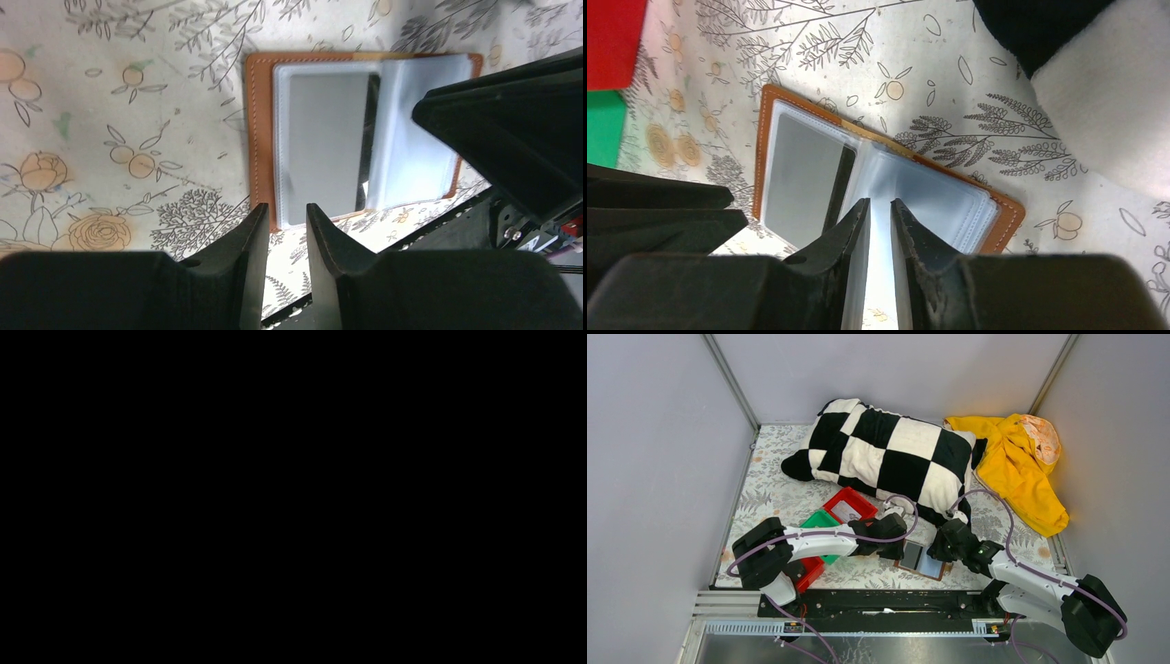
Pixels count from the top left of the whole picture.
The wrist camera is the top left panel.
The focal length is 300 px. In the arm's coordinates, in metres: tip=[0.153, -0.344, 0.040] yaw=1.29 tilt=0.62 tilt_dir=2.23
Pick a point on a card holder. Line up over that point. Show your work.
Card holder: pixel (260, 137)
Going straight down, the gripper lands at: (274, 188)
Gap right in the picture ≈ -0.007 m
Gap up in the picture ≈ 0.030 m
Picture right, in the arm's axes = (cos(yaw), sin(yaw)) = (cos(1.29), sin(1.29)) = (0.277, 0.961)
Picture up, in the arm's axes = (-sin(yaw), cos(yaw)) = (-0.961, 0.277)
Move = gap right * picture right + gap up * picture up = -0.007 * (0.277, 0.961) + 0.030 * (-0.961, 0.277) = (-0.031, 0.002) m
Goal = tip + move = (0.153, -0.344) + (-0.031, 0.002) = (0.122, -0.342) m
Distance to move = sqrt((-0.031)^2 + 0.002^2) = 0.031 m
Lined up before moving (within 0.02 m)? 0.031 >= 0.02, so no
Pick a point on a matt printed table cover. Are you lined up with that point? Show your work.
Matt printed table cover: pixel (137, 82)
Going straight down, the gripper lands at: (274, 188)
Gap right in the picture ≈ -0.060 m
Gap up in the picture ≈ 0.060 m
Picture right, in the arm's axes = (cos(yaw), sin(yaw)) = (cos(1.29), sin(1.29)) = (0.277, 0.961)
Picture up, in the arm's axes = (-sin(yaw), cos(yaw)) = (-0.961, 0.277)
Move = gap right * picture right + gap up * picture up = -0.060 * (0.277, 0.961) + 0.060 * (-0.961, 0.277) = (-0.074, -0.041) m
Goal = tip + move = (0.153, -0.344) + (-0.074, -0.041) = (0.079, -0.385) m
Distance to move = sqrt((-0.074)^2 + (-0.041)^2) = 0.085 m
Lined up (within 0.02 m)? 0.085 >= 0.02, so no
